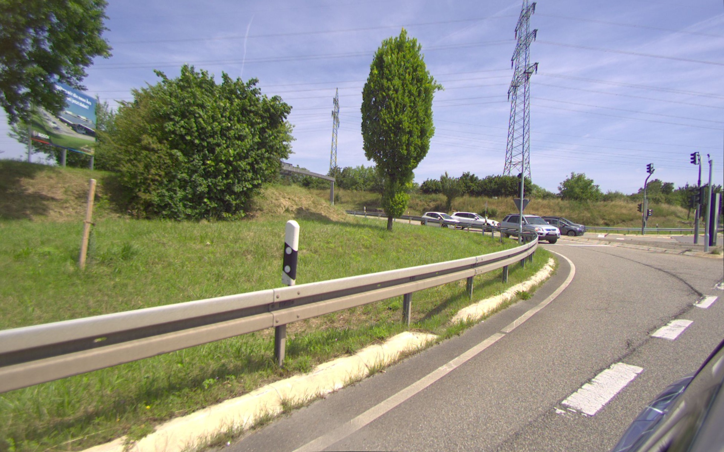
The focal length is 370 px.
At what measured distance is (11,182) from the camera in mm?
11390

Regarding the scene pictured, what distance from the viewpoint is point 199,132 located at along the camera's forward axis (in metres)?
12.6

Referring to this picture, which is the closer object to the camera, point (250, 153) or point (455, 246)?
point (250, 153)

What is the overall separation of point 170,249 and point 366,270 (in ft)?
14.3

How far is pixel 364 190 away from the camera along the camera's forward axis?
249 ft

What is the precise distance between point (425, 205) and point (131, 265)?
199 feet

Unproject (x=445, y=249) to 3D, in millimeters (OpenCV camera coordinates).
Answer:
(3383, 1011, 14385)

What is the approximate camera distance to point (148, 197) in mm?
11857

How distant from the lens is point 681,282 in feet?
31.0

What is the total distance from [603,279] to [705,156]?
85.5 feet

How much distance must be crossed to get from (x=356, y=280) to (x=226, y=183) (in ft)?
23.5

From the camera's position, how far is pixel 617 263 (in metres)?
13.2

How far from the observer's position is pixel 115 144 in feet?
39.5

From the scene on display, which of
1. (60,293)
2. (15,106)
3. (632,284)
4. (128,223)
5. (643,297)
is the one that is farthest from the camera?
(15,106)

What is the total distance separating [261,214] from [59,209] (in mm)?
6567

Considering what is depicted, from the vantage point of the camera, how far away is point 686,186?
5938cm

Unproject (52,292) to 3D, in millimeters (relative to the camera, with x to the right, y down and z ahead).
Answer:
(-4341, 972, 5325)

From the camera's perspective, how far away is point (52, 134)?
691 inches

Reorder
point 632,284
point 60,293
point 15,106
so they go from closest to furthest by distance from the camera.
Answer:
point 60,293
point 632,284
point 15,106

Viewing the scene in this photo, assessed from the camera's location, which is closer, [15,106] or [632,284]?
[632,284]

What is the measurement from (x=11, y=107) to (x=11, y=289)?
9.76 m

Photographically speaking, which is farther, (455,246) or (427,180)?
(427,180)

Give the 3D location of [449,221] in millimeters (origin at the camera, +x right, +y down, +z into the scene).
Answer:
(7140, -17, 29053)
